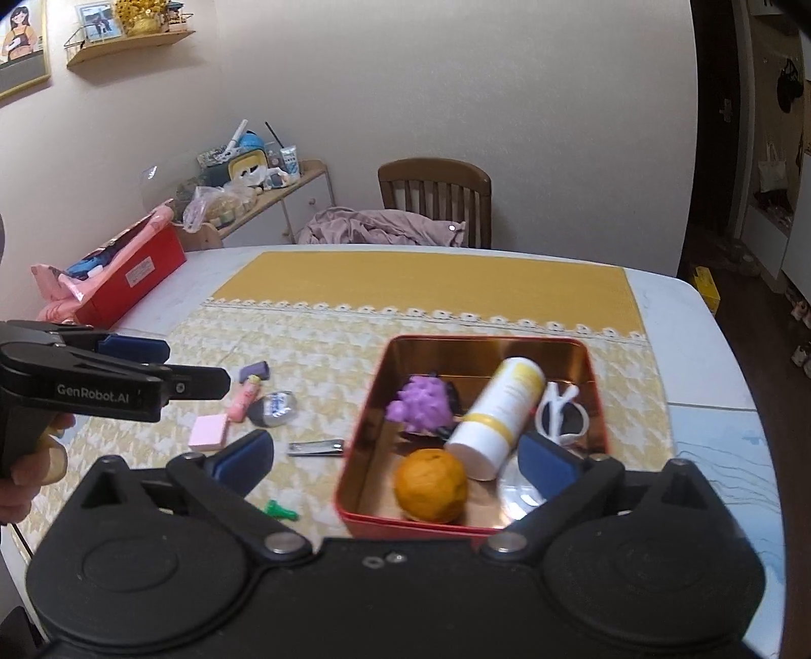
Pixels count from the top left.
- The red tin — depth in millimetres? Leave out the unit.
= 277
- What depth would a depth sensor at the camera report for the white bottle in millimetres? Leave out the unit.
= 273
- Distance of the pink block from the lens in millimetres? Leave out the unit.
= 356
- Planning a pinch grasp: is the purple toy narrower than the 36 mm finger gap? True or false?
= false
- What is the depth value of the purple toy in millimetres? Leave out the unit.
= 299
